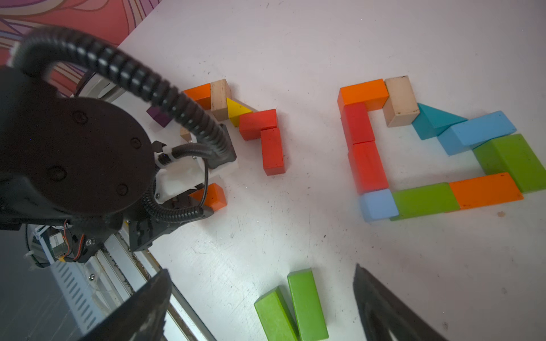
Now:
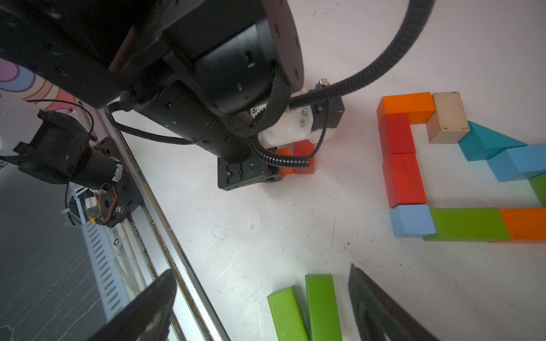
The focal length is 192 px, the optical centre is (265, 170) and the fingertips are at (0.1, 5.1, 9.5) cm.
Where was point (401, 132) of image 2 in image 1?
[360, 122]
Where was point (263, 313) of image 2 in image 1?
[253, 319]
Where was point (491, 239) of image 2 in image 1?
[445, 211]
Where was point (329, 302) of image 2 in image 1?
[312, 296]
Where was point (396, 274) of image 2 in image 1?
[370, 256]
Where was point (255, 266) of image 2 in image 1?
[240, 274]
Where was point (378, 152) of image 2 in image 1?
[342, 142]
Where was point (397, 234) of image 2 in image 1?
[366, 220]
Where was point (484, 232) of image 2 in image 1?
[438, 206]
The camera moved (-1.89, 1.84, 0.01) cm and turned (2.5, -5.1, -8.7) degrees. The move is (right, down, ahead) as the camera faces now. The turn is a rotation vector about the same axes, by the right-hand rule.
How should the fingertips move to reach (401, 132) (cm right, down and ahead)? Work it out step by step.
In image 1: (360, 122)
Lens distortion: small
With the camera's turn undone = (360, 122) rotated by (-2.5, 5.1, 8.7) degrees = (387, 145)
Parallax in x = 387 - 401 = -14 px
Pixels from centre = 387 - 265 = 122 px
Depth = (focal length · move right - pixels from centre · move ahead) / parallax = (192 · (-1.89) - 122 · 0.01) / (-14) = (-362.88 - 1.22) / (-14) = -364.1 / (-14) = 26.0 cm
Right of the camera ≈ 18.6 cm
Down from the camera ≈ -4.8 cm
Offset = (right, down, depth) - fingertips = (18.6, -4.8, 26.0) - (0.1, 5.1, 9.5) = (18.5, -9.9, 16.5) cm
Would the fingertips close on that exact spot? no
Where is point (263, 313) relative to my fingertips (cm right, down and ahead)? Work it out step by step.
In image 1: (253, 319)
Lens distortion: small, but non-square pixels can throw off triangulation
Depth by eye ≈ 23.7 cm
Right of the camera ≈ -0.2 cm
Down from the camera ≈ 16.6 cm
Offset = (right, down, depth) - fingertips = (-0.2, 16.6, 23.7) - (0.1, 5.1, 9.5) = (-0.3, 11.5, 14.2) cm
Would the fingertips close on that exact spot? no
